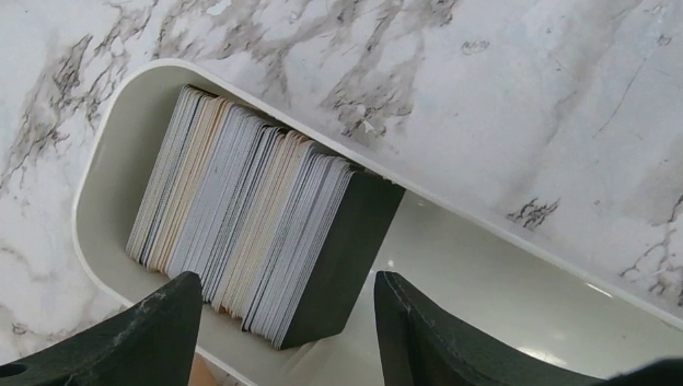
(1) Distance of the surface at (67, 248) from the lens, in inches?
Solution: 11.6 inches.
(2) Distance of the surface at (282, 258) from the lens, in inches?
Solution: 7.9 inches.
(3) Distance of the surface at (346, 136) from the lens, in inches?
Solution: 9.8 inches.
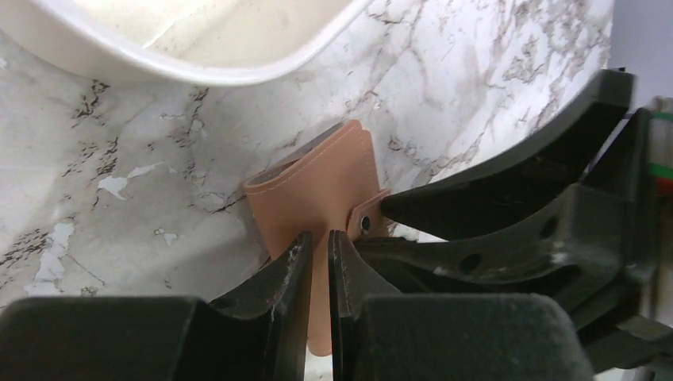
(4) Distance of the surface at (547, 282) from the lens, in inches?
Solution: 3.5 inches.
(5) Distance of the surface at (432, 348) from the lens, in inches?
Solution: 1.2 inches.
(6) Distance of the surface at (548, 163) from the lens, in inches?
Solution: 5.1 inches.
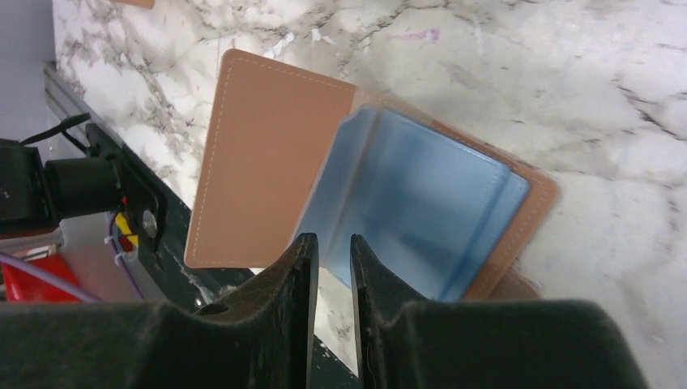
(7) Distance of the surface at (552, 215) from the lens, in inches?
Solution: 5.3 inches.
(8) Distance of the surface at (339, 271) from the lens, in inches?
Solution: 7.6 inches.
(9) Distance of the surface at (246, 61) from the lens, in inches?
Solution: 5.4 inches.
